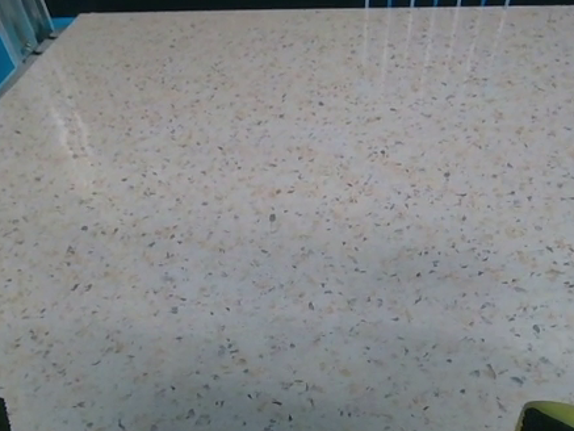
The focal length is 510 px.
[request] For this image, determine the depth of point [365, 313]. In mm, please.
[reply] Approximately 217 mm
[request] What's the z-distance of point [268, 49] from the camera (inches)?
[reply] Approximately 15.3 in
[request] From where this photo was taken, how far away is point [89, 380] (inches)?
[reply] Approximately 7.8 in
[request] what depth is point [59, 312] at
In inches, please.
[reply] Approximately 8.8 in
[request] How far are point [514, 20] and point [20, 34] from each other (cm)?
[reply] Approximately 42.6 cm
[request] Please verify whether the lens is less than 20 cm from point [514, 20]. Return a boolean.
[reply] False
